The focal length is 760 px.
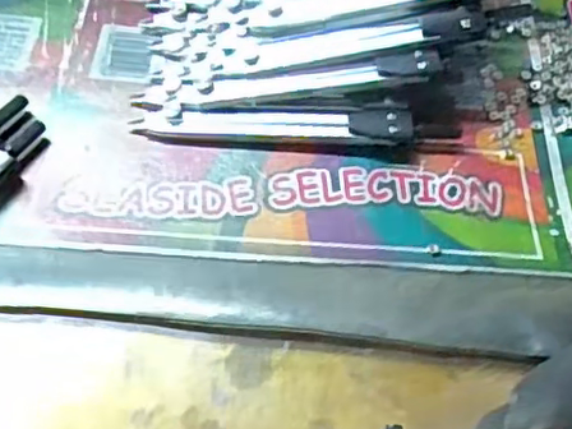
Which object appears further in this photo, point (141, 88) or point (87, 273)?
point (141, 88)

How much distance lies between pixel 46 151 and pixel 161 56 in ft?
0.189

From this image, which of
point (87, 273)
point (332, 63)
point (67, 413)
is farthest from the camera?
point (332, 63)

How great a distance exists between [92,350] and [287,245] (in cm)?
6.8

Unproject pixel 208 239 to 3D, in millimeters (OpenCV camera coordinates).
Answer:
(-25, 8, 245)

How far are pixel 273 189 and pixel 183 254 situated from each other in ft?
0.130

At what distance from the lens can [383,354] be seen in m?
0.225

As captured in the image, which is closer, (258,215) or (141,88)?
(258,215)

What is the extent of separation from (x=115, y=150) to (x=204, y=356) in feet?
0.279

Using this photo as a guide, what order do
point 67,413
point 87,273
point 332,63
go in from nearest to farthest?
point 67,413 → point 87,273 → point 332,63

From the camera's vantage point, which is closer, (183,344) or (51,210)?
(183,344)

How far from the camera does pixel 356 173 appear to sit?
265mm

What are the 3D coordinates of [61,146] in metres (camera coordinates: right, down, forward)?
(-0.078, -0.024, 0.266)

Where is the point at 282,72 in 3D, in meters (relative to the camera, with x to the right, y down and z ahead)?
(-0.001, -0.051, 0.273)

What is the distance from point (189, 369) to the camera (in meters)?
0.220

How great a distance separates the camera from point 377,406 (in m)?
0.217

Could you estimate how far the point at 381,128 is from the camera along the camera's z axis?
26.8 cm

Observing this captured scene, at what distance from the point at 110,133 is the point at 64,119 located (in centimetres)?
1.8

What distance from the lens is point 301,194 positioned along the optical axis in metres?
0.258

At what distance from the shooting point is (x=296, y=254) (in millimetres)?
242

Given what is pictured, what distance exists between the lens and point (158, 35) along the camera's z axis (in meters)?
0.294

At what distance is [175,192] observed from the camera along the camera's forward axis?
25.6cm

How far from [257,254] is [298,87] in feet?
0.223
